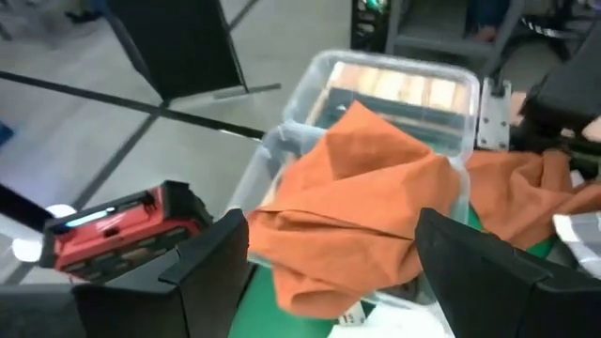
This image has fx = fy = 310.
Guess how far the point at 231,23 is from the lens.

around 241 cm

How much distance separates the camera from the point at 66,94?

around 214 cm

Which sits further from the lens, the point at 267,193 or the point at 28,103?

the point at 28,103

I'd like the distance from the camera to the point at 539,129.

around 47 cm

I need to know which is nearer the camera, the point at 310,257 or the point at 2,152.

the point at 310,257

